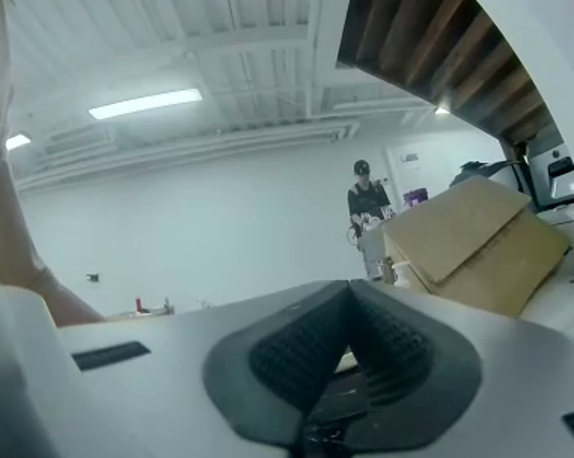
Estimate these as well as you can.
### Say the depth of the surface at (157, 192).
3.31 meters.

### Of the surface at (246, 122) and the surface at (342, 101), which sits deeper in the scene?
The surface at (246, 122).

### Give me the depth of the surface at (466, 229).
0.56 meters.

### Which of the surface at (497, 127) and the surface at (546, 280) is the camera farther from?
The surface at (497, 127).

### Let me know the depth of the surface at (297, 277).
3.08 meters.

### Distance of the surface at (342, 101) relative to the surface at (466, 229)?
2.58 meters.

